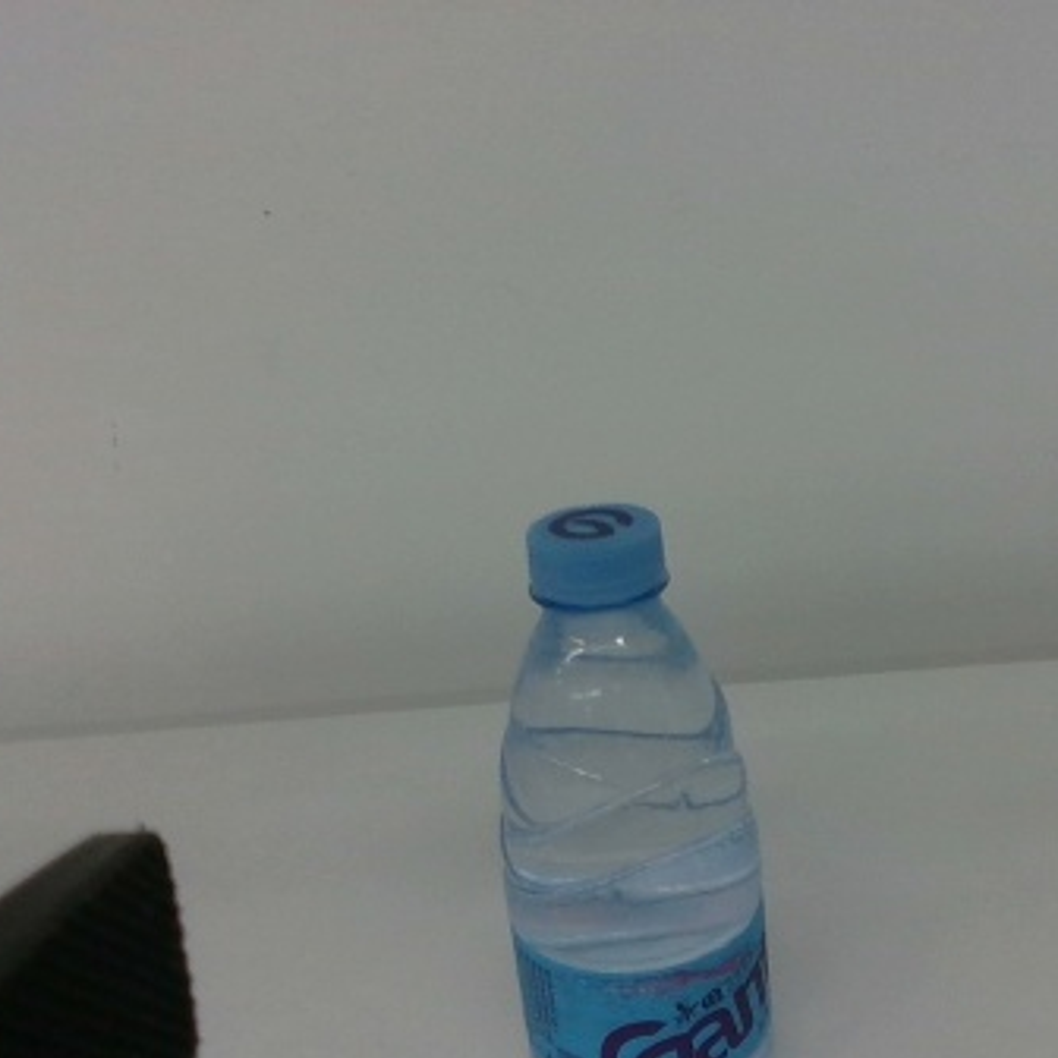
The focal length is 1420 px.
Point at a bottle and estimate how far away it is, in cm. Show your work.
Location: (634, 870)
Opposite edges: (501, 830), (752, 811)
Apparent size = √((752 - 501)² + (830 - 811)²) = 252 px
Physical size ≈ 5.9 cm
Depth = focal length · physical size / apparent size = 1420 · 5.9 / 252 = 33.2 cm
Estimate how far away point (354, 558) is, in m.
0.629
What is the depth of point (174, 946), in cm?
11.9
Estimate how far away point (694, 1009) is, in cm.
33.5
